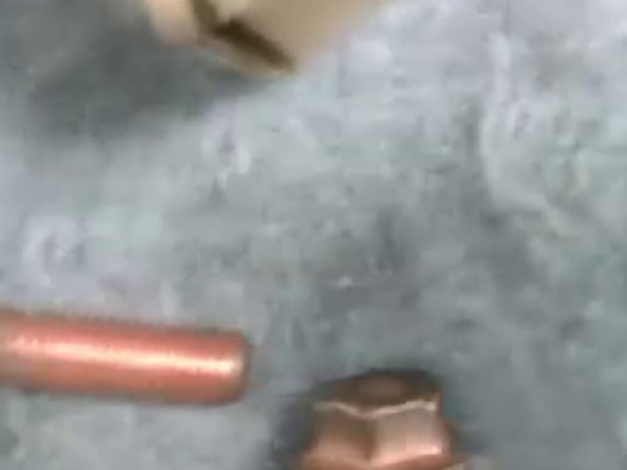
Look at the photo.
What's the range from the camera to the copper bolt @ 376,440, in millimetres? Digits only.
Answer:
105
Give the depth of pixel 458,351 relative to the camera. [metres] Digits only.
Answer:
0.115
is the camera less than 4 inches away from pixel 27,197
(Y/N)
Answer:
N.
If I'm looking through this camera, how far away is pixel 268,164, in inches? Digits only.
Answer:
4.6
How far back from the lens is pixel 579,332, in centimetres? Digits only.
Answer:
11.2
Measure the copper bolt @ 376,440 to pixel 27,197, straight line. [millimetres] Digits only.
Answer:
51
